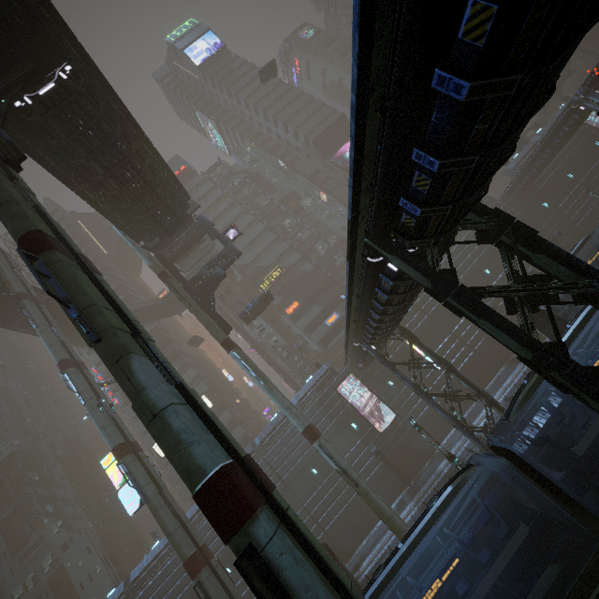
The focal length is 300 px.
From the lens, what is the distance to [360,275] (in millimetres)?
12406

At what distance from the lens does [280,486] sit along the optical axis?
30766 millimetres

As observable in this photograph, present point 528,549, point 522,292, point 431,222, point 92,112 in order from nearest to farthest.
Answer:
point 431,222 → point 522,292 → point 528,549 → point 92,112

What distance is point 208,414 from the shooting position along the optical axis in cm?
806

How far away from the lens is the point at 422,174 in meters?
5.83

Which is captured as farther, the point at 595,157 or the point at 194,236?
the point at 595,157

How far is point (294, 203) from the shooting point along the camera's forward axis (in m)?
59.8

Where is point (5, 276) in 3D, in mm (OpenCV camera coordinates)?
(-28179, -2195, 28672)

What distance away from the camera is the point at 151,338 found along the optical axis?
9.38 metres

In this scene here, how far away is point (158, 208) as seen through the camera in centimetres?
2197

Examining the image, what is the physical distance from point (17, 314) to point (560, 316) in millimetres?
48496

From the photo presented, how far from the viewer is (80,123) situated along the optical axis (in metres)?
15.5

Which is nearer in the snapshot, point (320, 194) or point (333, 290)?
point (333, 290)

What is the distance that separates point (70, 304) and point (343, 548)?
108ft

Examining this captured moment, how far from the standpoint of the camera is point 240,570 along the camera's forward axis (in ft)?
15.9

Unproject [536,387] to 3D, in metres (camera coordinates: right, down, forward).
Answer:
(8.22, 3.03, 10.38)

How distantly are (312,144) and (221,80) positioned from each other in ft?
95.8

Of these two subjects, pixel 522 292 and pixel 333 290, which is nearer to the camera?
pixel 522 292

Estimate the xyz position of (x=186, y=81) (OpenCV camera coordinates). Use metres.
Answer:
(-29.18, -56.31, 77.50)

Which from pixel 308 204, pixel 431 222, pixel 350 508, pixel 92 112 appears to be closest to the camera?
pixel 431 222

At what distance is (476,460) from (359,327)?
13.0 meters

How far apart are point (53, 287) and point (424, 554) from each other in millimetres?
22566

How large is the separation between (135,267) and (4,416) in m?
35.3
